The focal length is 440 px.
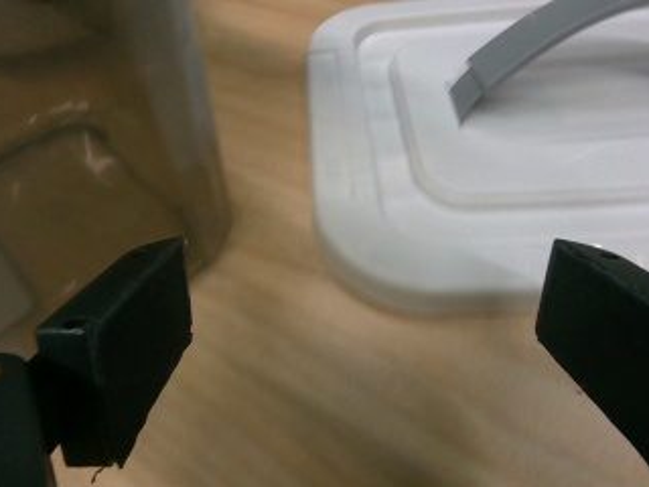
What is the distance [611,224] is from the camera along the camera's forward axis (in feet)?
0.479

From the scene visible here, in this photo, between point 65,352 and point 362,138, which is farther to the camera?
point 362,138

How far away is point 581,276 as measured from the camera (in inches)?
3.20

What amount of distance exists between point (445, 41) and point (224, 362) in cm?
18.1

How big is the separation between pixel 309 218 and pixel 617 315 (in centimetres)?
10.8

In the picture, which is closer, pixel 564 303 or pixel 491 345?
pixel 564 303

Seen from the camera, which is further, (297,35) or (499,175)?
(297,35)

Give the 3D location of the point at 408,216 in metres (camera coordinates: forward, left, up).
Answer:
(0.152, -0.029, 0.009)

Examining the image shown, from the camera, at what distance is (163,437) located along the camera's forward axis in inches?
4.82

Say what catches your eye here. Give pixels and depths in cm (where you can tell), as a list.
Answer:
- lid (538, 161): 16.8 cm
- container (43, 183)

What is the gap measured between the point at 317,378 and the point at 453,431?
40 millimetres

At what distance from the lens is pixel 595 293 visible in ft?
0.257

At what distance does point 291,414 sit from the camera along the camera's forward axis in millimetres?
124

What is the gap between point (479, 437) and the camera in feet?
0.389

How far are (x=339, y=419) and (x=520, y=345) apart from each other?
0.058 m

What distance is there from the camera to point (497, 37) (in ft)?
0.559

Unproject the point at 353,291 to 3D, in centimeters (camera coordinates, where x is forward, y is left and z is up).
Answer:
(14.6, -1.0, -1.6)

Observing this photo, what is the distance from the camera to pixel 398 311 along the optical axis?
0.462ft
